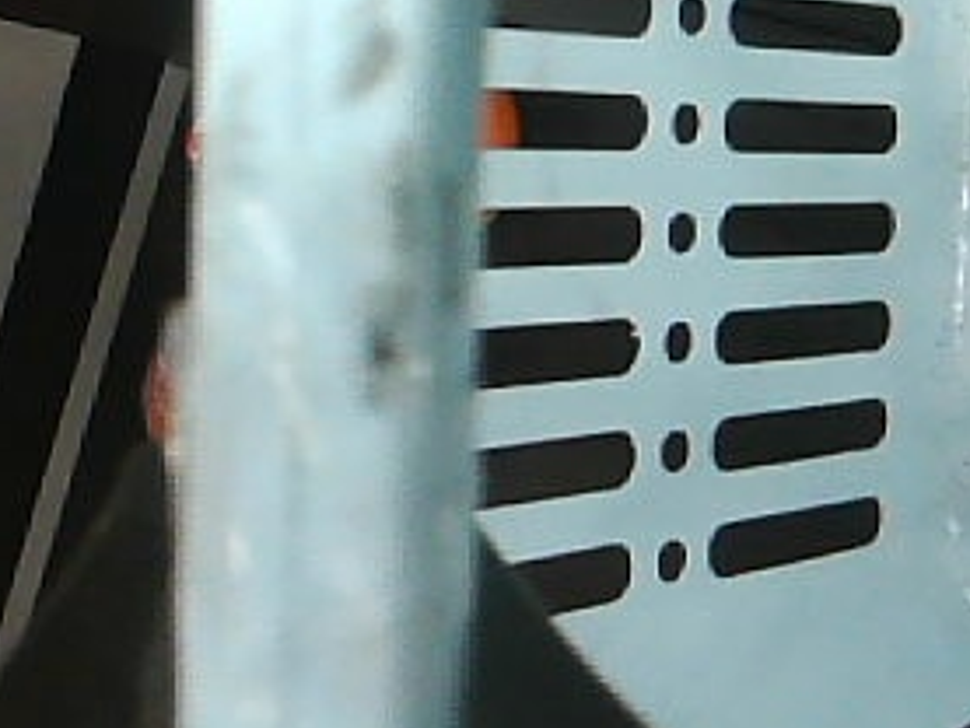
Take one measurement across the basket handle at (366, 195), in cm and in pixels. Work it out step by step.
Physical span ~ 1.3 cm
Edges: (194, 191), (478, 199)
Span in the image = sqrt((478 - 194)**2 + (199 - 191)**2) = 284 px
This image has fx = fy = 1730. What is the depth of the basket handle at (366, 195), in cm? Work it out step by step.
Distance = focal length * physical span / span in the image = 1730 * 1.3 / 284 = 7.9 cm
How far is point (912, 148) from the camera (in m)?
0.295
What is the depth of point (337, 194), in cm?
7.4
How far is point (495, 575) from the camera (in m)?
0.092
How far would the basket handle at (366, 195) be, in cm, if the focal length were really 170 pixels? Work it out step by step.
Distance = focal length * physical span / span in the image = 170 * 1.3 / 284 = 0.8 cm
